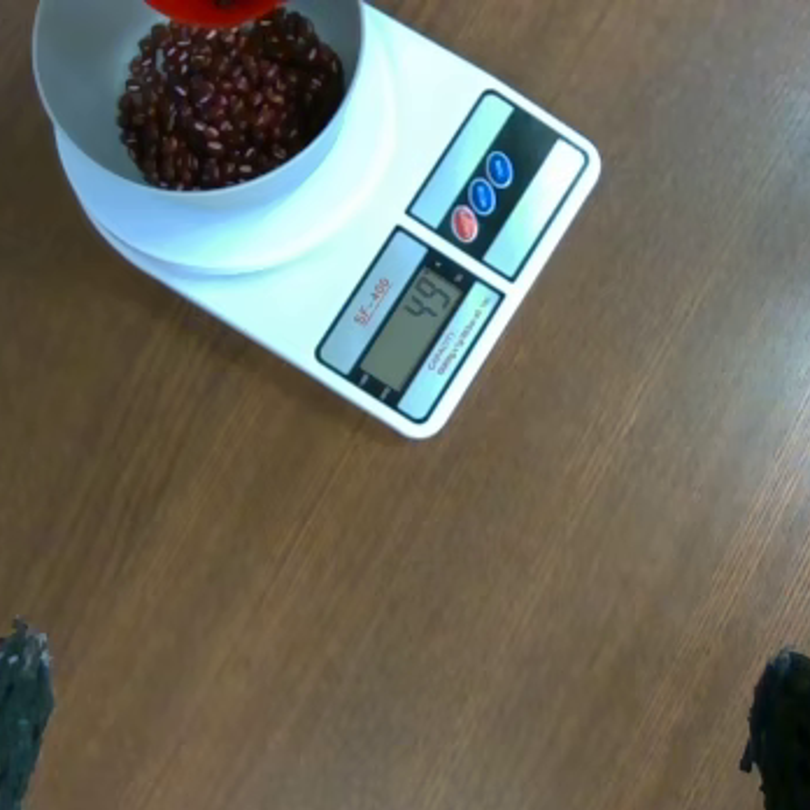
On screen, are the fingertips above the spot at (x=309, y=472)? No.
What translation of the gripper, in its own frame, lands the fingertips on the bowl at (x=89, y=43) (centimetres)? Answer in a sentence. The move is 12.7 centimeters left, 7.6 centimeters up and 25.8 centimeters forward.
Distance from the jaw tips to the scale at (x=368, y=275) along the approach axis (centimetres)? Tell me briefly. About 24.6 centimeters along the axis.
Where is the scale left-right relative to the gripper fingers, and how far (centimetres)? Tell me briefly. Close to 1.9 centimeters left.
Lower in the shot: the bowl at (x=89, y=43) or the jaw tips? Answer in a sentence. In the shot, the jaw tips appear lower than the bowl at (x=89, y=43).
